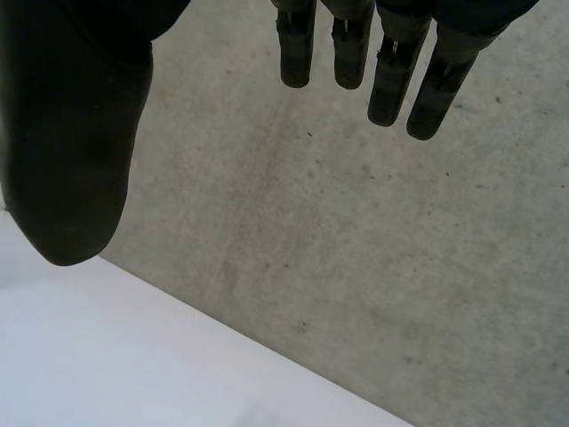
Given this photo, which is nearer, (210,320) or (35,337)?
(35,337)

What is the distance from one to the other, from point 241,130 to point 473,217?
1.515 feet

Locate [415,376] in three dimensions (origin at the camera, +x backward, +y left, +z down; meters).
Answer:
(-0.626, -0.242, 0.299)

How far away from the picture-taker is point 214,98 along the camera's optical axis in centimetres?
72.6

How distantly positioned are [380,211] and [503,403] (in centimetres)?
38.5

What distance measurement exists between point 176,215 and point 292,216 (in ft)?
0.827

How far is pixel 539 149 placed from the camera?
57.8cm

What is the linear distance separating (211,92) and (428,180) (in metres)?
0.462

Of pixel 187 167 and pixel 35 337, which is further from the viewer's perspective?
pixel 187 167

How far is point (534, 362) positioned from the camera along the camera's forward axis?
57.7cm

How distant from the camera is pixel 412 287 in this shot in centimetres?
62.8

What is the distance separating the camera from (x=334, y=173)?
2.177ft

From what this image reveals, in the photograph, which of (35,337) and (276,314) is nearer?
(35,337)

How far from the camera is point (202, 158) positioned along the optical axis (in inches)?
28.83

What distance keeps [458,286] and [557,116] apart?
0.323 meters

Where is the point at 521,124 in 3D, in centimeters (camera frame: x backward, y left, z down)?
(-58.5, -40.5, -14.4)

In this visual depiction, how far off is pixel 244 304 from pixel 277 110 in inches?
15.48

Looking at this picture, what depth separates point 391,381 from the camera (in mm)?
636

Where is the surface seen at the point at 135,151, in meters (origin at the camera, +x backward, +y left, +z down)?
(-0.773, 0.323, -0.130)

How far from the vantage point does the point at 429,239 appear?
621mm

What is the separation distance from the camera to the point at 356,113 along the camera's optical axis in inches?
25.75
